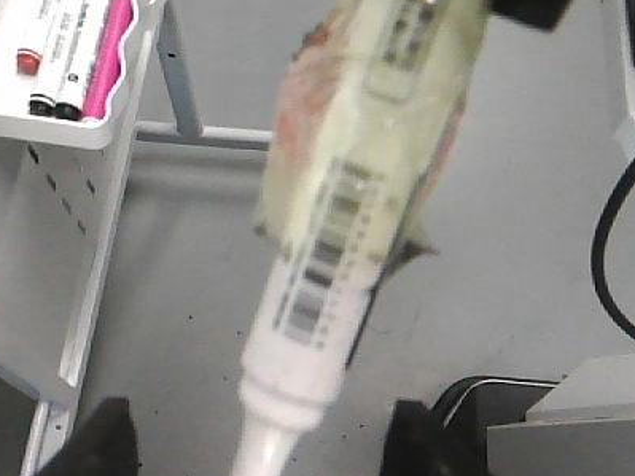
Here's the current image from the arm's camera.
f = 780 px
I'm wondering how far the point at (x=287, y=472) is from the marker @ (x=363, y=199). 98.1 centimetres
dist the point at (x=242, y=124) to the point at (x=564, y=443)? 71.9 centimetres
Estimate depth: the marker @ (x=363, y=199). 9.9 centimetres
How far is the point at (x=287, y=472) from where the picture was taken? 102.8 centimetres
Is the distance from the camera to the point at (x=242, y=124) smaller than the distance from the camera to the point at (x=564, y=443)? No
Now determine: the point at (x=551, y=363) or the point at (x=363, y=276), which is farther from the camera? The point at (x=551, y=363)
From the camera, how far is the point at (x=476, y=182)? 121.3 centimetres
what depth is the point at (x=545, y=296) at 113.6 centimetres
